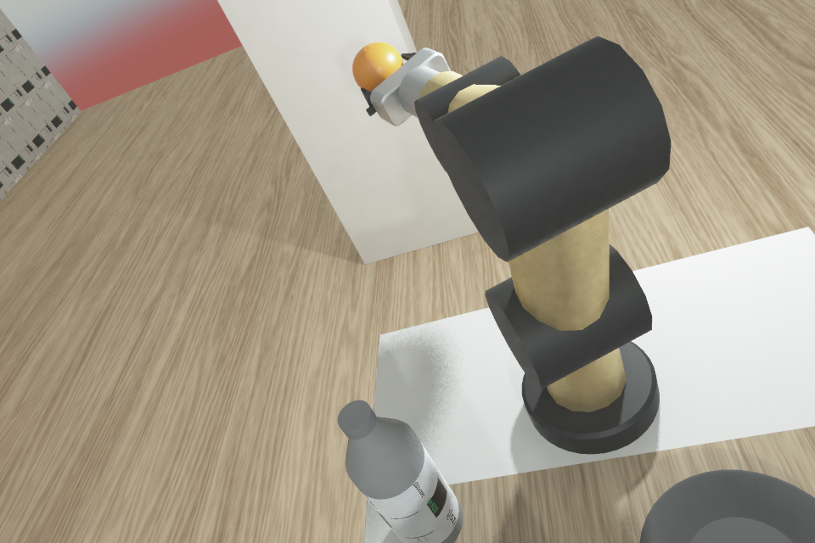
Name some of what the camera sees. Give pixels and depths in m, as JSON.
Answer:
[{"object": "bottle", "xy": [399, 477], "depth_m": 0.517}]

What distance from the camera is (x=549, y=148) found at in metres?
0.352

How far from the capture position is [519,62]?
2751 mm

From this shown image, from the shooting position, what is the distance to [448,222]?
6.348 feet

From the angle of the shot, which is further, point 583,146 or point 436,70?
point 436,70

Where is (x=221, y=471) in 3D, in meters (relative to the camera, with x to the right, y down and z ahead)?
(-0.493, 0.529, 1.623)

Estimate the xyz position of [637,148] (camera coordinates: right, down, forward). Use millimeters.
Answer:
(135, -72, 361)

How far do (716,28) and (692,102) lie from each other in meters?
0.516

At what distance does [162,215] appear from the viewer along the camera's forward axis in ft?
9.730

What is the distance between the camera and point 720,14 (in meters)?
2.404

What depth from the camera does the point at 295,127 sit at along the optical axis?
172.9cm

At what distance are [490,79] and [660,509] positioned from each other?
1.551ft

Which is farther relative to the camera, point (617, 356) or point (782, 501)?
point (617, 356)

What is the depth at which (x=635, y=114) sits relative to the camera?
353 millimetres

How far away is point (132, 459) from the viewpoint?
1.783 metres

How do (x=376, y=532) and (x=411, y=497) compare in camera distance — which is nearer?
(x=411, y=497)

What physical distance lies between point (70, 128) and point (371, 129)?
4.116 metres

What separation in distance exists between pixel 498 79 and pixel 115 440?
5.606 ft
